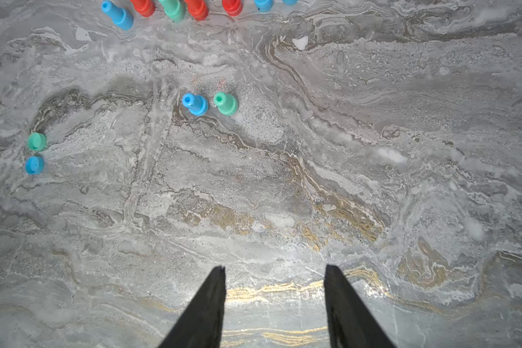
Query: Moving sideways at a steady speed, the blue plastic stamp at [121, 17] would exit the picture quickest by heading which way, right or left?
Result: left
Query: In which direction, right or left, would the blue plastic stamp travel across the frame if it were taken away from the middle?
Result: left
